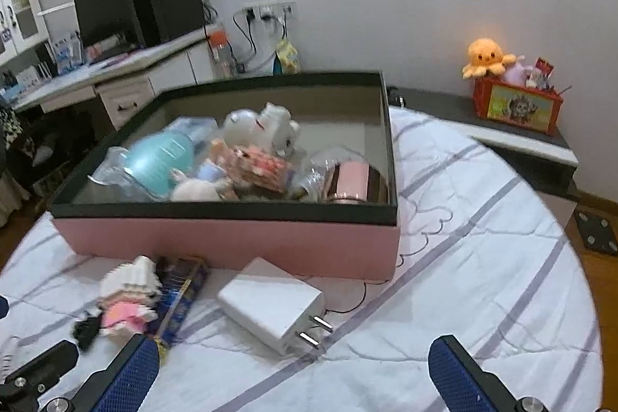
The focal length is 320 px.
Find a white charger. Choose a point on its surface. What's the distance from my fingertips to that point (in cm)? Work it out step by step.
Where the fingertips would meet: at (294, 336), depth: about 12.9 cm
White charger: at (267, 300), depth: about 17.7 cm
Ahead = object depth - fingertip depth = 17.7 - 12.9 = 4.8 cm
Right of the fingertips: about -1.5 cm
Down from the fingertips: about -0.7 cm
Total distance = sqrt(ahead^2 + right^2 + down^2) = sqrt(4.8^2 + (-1.5)^2 + (-0.7)^2) = 5.1 cm
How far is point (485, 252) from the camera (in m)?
0.20
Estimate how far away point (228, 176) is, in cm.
23.3
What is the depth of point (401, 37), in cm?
101.6
